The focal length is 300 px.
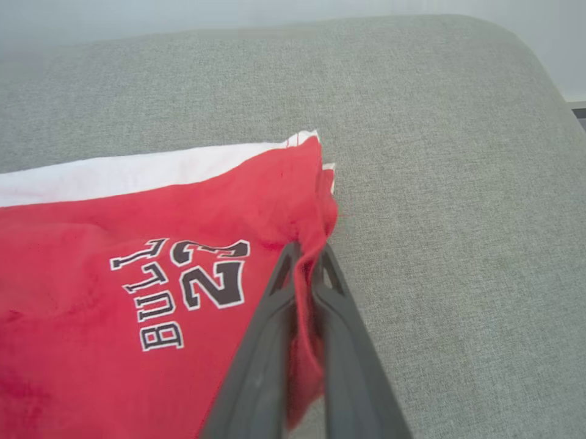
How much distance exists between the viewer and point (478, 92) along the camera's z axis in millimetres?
228

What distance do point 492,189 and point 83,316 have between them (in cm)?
24.3

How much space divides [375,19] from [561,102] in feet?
0.59

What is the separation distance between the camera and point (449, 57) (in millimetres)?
249

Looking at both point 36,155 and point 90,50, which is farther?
point 90,50

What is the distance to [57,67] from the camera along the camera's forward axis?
25.5cm

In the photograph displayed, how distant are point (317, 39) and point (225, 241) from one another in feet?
0.66

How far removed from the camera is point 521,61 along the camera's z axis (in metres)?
0.26

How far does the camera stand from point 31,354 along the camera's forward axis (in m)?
0.14

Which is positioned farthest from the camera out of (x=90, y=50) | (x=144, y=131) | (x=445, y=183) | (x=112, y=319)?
(x=90, y=50)

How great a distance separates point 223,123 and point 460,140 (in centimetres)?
16.6

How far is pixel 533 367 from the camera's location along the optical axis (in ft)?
0.46

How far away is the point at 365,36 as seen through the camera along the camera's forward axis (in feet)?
0.86

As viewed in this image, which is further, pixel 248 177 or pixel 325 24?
pixel 325 24

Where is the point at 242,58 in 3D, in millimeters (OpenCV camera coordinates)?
(-40, -128, 249)

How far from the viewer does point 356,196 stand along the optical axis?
183mm

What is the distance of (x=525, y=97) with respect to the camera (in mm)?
230

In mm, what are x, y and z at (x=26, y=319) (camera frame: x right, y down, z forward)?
(-125, 47, 140)

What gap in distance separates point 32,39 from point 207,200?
0.42 m

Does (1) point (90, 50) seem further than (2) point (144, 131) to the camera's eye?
Yes

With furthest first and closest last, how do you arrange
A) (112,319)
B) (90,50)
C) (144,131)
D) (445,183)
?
(90,50), (144,131), (445,183), (112,319)

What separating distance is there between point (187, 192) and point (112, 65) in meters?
0.16

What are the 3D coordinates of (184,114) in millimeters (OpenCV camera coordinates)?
(-75, -73, 218)
